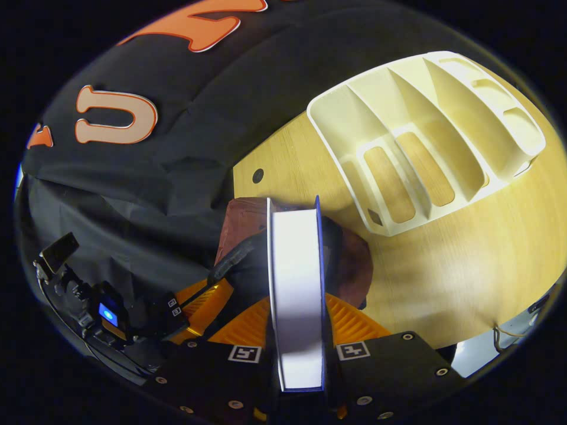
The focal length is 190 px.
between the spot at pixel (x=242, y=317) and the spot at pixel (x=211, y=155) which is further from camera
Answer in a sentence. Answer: The spot at pixel (x=211, y=155) is the farther one.
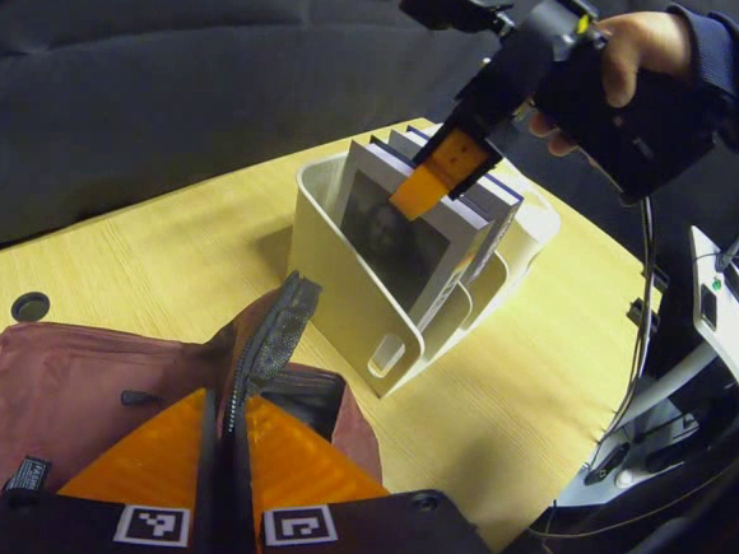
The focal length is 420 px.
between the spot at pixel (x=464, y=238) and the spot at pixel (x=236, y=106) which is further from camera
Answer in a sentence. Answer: The spot at pixel (x=236, y=106) is the farther one.
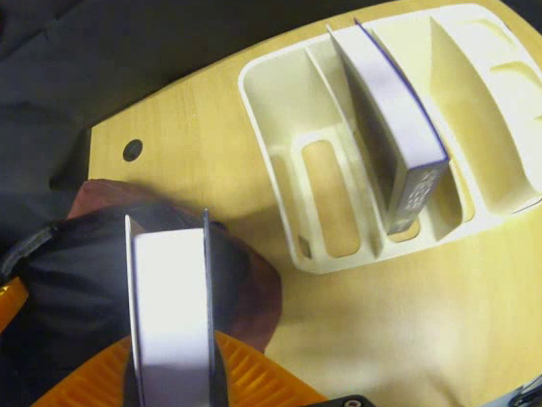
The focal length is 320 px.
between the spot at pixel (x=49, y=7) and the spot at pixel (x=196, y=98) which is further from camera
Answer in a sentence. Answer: The spot at pixel (x=196, y=98) is the farther one.
